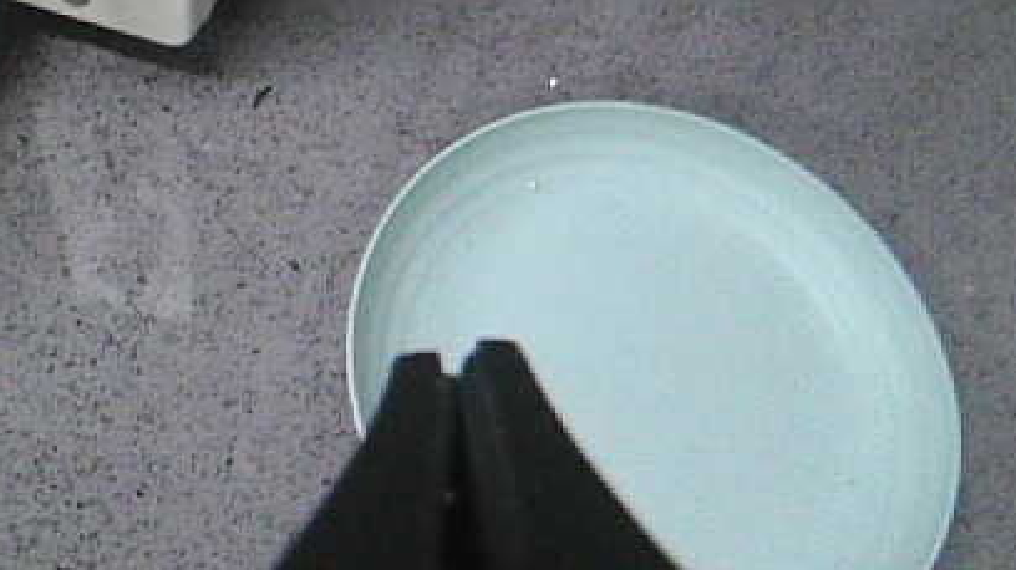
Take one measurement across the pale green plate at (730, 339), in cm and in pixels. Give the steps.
Physical size ≈ 19.9 cm
Edges: (400, 197), (953, 500)
Apparent size = √((953 - 400)² + (500 - 197)²) = 631 px
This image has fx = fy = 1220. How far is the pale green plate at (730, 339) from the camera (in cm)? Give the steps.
Depth = focal length × physical size / apparent size = 1220 × 19.9 / 631 = 38.5 cm
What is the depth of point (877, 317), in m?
0.427
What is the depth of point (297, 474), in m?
0.379
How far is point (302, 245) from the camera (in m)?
0.423
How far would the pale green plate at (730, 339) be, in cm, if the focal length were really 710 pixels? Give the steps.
Depth = focal length × physical size / apparent size = 710 × 19.9 / 631 = 22.4 cm
